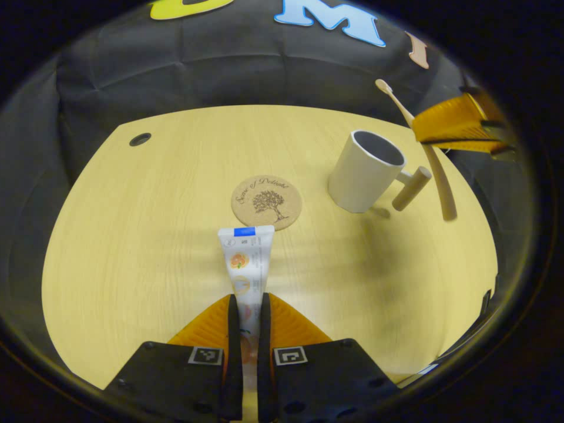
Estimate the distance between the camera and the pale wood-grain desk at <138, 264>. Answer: 170 millimetres
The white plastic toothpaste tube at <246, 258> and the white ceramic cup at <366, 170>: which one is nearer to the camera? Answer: The white plastic toothpaste tube
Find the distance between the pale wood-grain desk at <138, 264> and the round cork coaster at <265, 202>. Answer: 192 millimetres
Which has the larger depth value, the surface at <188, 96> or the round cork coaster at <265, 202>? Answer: The surface at <188, 96>
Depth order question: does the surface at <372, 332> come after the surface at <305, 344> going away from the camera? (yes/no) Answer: Yes
